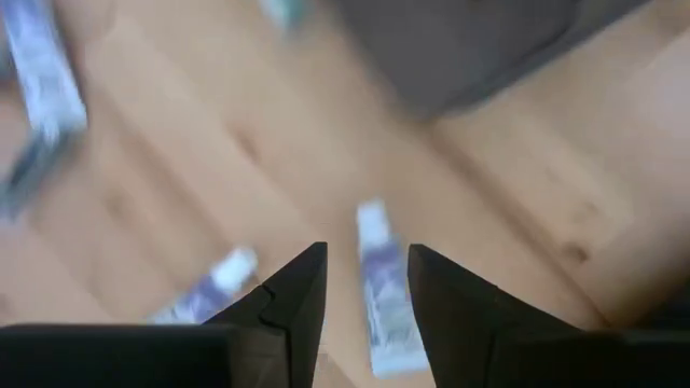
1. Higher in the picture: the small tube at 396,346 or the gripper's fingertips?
the gripper's fingertips
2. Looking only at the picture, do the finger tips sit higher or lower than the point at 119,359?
higher
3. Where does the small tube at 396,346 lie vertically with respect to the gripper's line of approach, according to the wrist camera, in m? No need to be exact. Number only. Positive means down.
0.09
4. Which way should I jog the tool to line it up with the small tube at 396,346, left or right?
right
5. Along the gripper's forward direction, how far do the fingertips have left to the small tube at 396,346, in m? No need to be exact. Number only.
0.06
